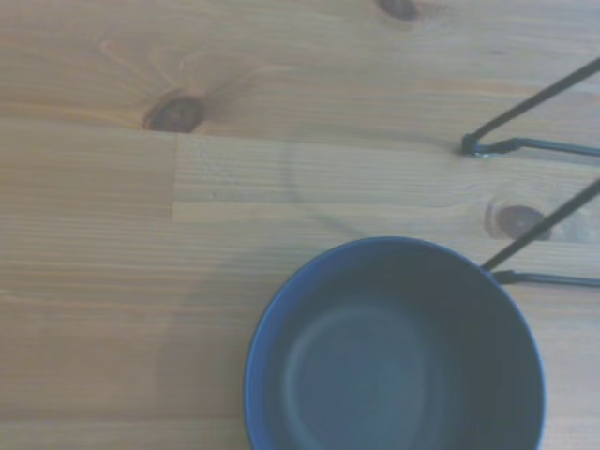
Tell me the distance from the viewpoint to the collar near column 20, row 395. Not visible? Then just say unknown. unknown
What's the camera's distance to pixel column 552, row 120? ~0.331 meters
